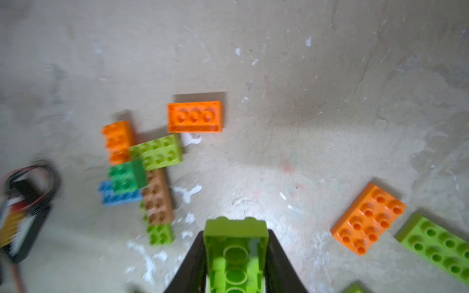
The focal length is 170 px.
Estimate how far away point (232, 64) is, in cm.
18.6
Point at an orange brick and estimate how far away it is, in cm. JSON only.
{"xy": [377, 209], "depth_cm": 15.9}
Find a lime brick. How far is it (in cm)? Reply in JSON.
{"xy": [160, 153], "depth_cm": 19.7}
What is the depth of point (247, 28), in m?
0.178
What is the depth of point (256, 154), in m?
0.190
